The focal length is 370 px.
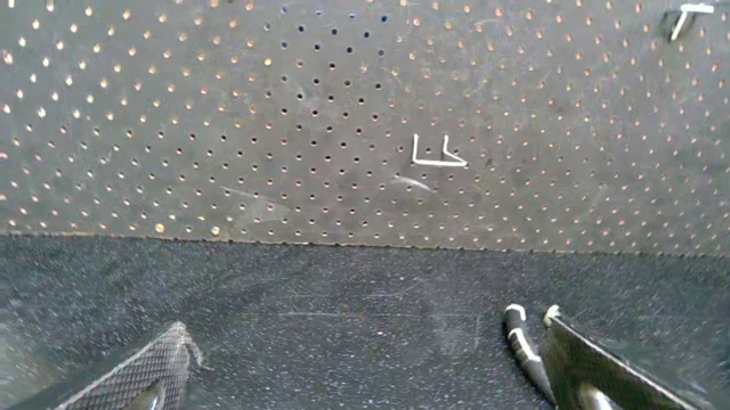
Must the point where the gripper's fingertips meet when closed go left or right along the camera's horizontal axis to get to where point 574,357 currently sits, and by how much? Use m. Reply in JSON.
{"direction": "right", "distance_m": 0.049}

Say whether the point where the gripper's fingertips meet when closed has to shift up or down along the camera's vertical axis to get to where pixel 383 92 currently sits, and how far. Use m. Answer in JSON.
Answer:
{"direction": "up", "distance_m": 0.131}

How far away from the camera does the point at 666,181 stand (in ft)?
1.195

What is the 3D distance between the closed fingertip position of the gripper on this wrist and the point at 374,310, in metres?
0.218

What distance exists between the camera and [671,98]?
326 mm

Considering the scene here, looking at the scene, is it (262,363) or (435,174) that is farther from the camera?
(435,174)

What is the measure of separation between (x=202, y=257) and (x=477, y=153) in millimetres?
271

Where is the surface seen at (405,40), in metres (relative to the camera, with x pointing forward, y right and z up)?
(0.293, 0.039, 0.132)

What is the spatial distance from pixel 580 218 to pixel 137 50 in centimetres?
43.3

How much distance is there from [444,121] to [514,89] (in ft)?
0.211

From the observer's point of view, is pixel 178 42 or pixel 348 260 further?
pixel 348 260

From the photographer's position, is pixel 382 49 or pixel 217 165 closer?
pixel 382 49

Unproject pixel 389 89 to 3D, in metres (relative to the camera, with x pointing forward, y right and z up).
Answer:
(0.309, 0.027, 0.098)

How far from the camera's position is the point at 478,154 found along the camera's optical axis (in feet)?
1.109

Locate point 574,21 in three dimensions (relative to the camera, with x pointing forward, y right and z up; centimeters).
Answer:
(29.3, 17.3, 14.8)

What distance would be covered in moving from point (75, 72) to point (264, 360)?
26.8cm

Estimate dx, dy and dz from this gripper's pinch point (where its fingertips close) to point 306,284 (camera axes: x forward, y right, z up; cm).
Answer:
(22.9, -4.5, -3.3)

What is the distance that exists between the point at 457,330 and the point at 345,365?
97 millimetres

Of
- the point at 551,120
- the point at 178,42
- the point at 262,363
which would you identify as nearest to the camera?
the point at 262,363

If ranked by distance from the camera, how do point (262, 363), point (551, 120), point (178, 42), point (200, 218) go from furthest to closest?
point (200, 218) > point (551, 120) > point (178, 42) > point (262, 363)

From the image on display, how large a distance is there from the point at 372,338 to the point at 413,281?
0.258ft

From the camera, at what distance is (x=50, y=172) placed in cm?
32.3

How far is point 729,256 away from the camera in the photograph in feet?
1.336

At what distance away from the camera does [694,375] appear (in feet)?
0.915

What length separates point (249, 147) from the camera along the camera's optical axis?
32.5 centimetres

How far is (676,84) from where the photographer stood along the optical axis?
32.1 cm

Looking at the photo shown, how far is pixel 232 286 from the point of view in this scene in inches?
12.35
